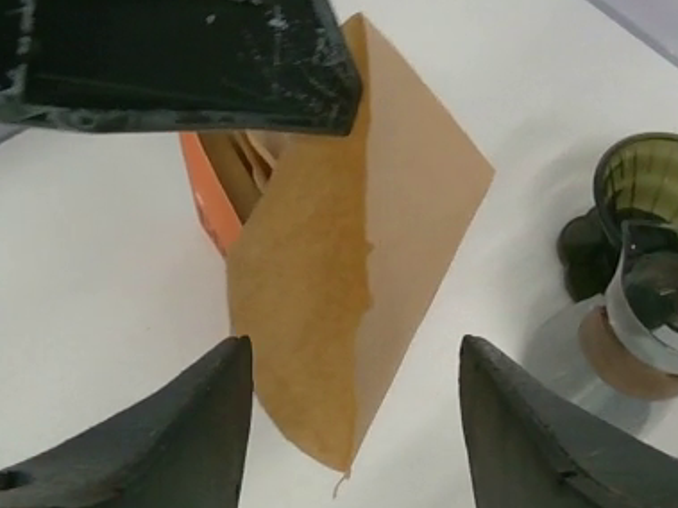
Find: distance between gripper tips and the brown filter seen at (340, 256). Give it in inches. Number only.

1.1

